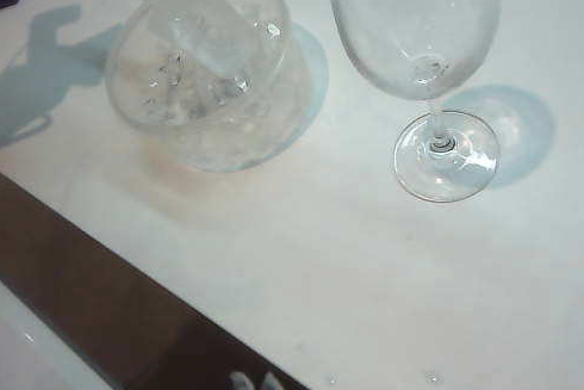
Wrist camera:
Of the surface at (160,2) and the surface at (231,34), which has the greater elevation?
The surface at (160,2).
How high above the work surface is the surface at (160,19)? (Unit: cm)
6.7 cm.
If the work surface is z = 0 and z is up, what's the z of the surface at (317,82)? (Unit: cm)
0.0 cm.
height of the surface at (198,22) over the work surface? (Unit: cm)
5.9 cm.
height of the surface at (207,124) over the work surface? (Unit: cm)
6.5 cm.
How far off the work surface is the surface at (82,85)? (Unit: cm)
0.0 cm.
